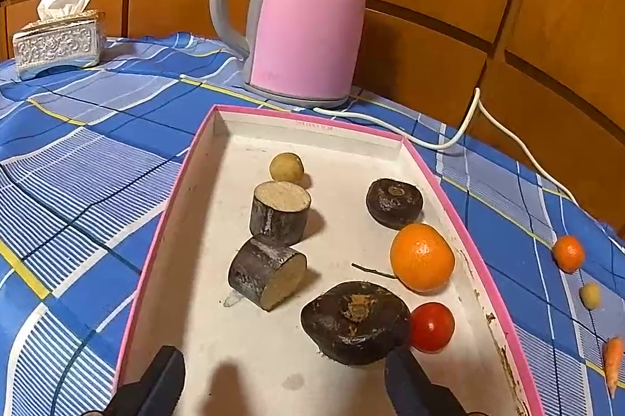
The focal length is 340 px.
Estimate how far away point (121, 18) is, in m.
0.59
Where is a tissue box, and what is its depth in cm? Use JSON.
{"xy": [73, 39], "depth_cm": 41.8}
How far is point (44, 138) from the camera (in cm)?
27.5
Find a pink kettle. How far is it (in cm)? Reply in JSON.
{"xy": [300, 44], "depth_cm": 33.4}
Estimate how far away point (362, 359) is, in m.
0.14
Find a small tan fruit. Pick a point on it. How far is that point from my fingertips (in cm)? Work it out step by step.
Where the fingertips would meet: at (282, 347), depth ≈ 13.1 cm
Small tan fruit: at (287, 168), depth ≈ 24.1 cm
Ahead = object depth - fingertip depth = 24.1 - 13.1 = 11.0 cm
Right of the fingertips ≈ 0.3 cm
Down from the fingertips ≈ -10.0 cm
Straight-line distance = √(ahead² + right² + down²) = √(11.0² + 0.3² + (-10.0)²) = 14.9 cm
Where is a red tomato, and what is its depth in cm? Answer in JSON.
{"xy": [433, 319], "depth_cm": 16.1}
